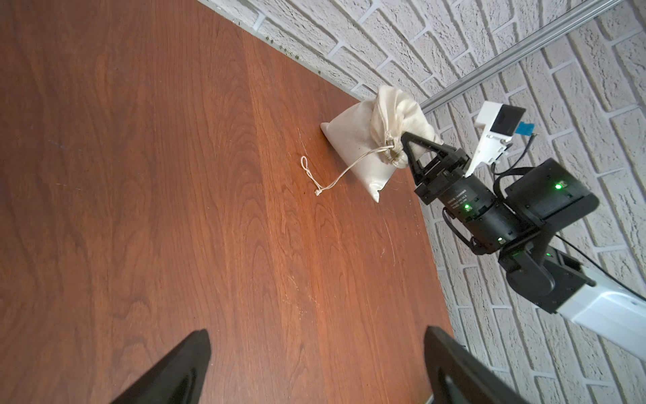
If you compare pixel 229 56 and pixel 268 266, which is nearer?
pixel 268 266

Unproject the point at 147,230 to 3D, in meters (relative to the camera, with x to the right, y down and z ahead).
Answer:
(-0.172, 0.021, 0.229)

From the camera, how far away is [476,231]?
1.094 feet

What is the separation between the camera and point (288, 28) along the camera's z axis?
45.4 cm

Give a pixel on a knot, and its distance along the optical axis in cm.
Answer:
(317, 191), 41.9 cm

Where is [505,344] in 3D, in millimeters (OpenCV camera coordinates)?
(520, 354, 628)

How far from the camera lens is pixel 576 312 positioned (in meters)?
0.291

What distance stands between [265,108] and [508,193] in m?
0.380

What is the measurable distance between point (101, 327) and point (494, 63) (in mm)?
952

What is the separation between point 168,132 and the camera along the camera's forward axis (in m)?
0.267

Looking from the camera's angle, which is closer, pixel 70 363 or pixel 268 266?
pixel 70 363

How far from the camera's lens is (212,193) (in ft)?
0.933

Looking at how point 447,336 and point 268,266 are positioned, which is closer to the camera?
point 447,336

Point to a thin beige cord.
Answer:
(344,172)

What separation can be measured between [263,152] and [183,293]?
0.212 m

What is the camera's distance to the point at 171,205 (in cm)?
25.0

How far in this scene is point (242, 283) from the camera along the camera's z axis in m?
0.282

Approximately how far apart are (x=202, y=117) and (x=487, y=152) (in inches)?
15.20

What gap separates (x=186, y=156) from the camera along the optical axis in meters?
0.274
